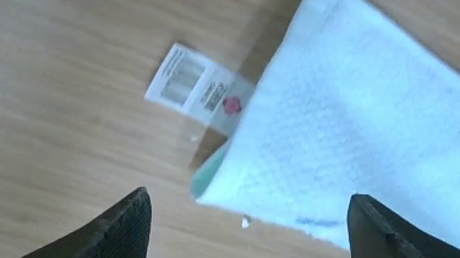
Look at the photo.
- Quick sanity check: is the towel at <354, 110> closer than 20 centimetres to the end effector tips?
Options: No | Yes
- Yes
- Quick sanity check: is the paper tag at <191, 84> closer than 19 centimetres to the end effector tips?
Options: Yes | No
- Yes
